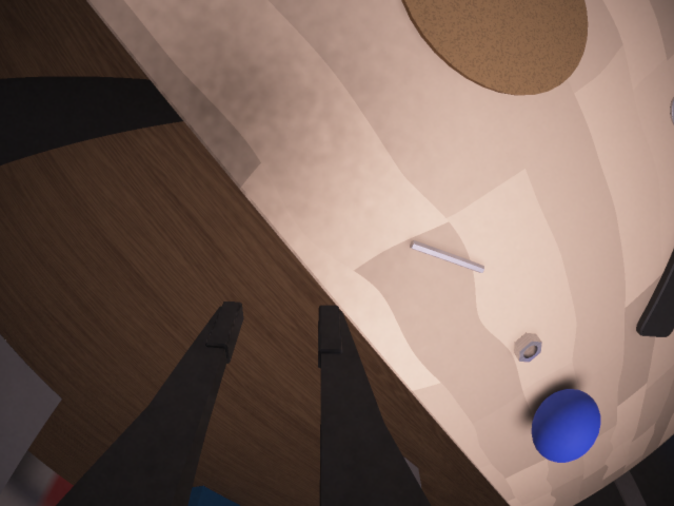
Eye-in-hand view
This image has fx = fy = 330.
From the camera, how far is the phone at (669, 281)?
Approximately 15.7cm.
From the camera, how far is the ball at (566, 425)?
Approximately 16.4cm.
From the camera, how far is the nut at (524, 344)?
Approximately 17.0cm.
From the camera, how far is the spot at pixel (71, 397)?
Approximately 138.1cm.
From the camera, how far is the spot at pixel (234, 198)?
Approximately 92.2cm.
